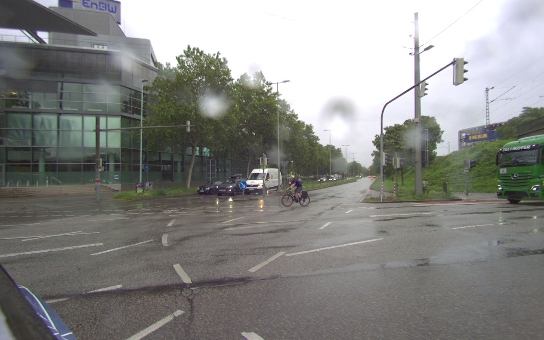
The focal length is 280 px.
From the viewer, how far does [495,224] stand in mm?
8958

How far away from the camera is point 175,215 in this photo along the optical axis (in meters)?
12.4

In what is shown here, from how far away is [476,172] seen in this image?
31610mm

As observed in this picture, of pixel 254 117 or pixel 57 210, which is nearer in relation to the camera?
pixel 57 210

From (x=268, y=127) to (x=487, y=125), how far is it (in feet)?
108

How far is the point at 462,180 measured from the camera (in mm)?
31366

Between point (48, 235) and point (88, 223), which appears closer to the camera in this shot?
point (48, 235)

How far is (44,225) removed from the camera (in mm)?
10015

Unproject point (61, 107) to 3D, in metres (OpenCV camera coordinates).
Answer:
(-29.09, -8.43, 39.77)

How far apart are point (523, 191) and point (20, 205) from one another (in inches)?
1211

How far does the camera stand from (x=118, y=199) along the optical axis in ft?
77.8

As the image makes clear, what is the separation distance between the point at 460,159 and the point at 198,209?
4068 centimetres

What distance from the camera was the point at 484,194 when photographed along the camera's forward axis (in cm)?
2512

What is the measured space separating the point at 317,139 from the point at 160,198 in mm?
54227

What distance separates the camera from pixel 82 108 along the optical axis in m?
34.1

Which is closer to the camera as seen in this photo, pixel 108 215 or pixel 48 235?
pixel 48 235

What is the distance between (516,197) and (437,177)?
2346 cm

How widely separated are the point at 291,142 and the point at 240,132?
63.0 ft

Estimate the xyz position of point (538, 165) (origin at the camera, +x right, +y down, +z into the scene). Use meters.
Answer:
(14.42, -0.21, 15.06)

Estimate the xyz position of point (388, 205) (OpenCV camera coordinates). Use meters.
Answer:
(6.78, 1.98, 15.89)

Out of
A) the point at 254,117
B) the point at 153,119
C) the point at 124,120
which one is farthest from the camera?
the point at 124,120

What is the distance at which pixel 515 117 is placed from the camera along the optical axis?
257ft

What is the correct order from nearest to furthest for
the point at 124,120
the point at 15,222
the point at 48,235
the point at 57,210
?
1. the point at 48,235
2. the point at 15,222
3. the point at 57,210
4. the point at 124,120
